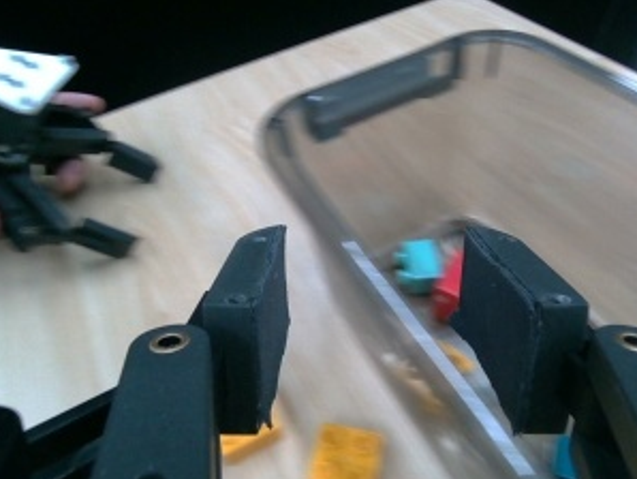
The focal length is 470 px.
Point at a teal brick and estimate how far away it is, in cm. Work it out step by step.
Pixel: (420, 261)
Edge pixels: (417, 240), (417, 294)
Size in pixels = 294 - 240 = 54 px
Real size ≈ 3.5 cm
Depth = focal length × real size / size in pixels = 470 × 3.5 / 54 = 30.5 cm
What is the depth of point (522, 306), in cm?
7.3
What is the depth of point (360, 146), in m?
0.26
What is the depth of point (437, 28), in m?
0.53
